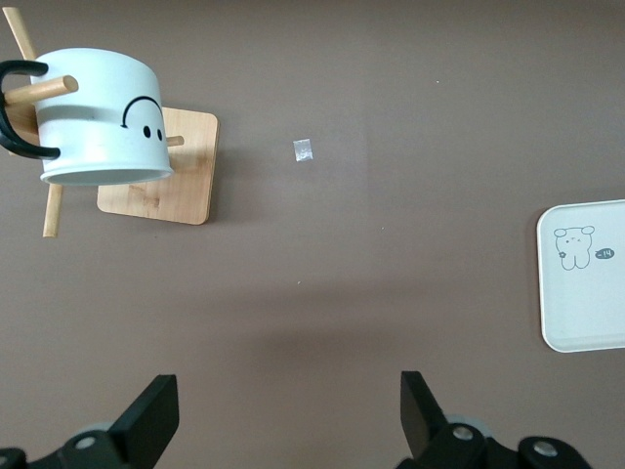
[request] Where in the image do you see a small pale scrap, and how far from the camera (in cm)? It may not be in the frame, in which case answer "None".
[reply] <303, 149>, 54.6 cm
